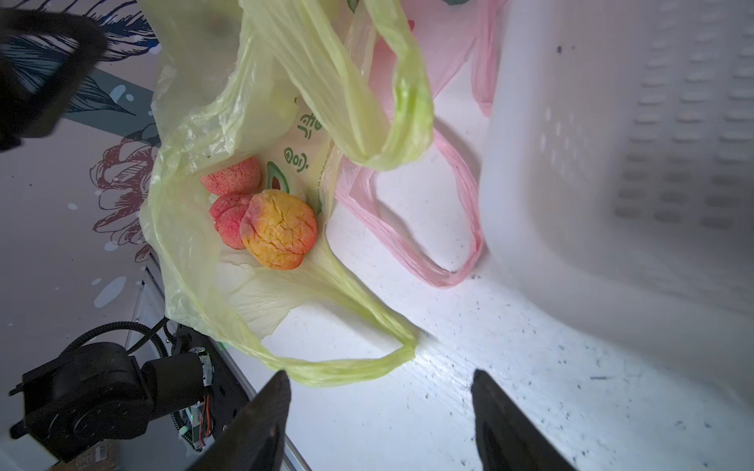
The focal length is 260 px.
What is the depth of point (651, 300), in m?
0.07
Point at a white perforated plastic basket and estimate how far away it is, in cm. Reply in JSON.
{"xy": [619, 169], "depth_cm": 14.9}
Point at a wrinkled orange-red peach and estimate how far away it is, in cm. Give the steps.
Position in the image: (279, 224)
Endpoints: (244, 215), (313, 246)
Size in the image = √((313 − 244)² + (246 − 215)²) = 76 px
Real size ≈ 6.7 cm
Distance from the camera = focal length × real size / size in the image = 260 × 6.7 / 76 = 22.9 cm
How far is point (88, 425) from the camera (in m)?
0.25
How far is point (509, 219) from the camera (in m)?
0.09
